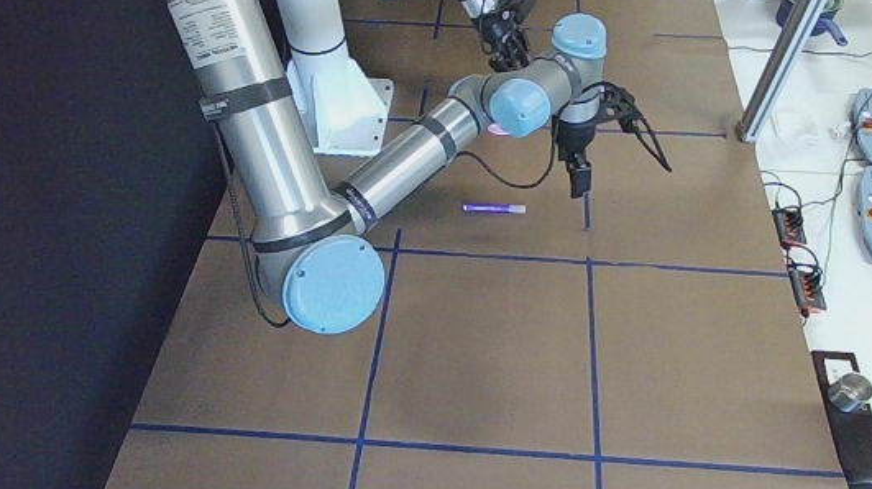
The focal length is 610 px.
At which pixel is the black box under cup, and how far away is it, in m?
(858, 437), 1.066 m
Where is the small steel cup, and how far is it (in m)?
(849, 391), 1.084 m
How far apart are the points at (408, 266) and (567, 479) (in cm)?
51.4
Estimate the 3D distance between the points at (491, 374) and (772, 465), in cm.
48.9
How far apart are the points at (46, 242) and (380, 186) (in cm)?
52.6
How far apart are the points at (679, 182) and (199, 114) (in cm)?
104.7
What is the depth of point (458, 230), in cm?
128.6
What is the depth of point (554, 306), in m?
1.183
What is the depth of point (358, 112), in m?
1.457
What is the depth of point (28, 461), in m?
0.936
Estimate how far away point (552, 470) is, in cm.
99.7
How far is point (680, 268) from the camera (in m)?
1.230
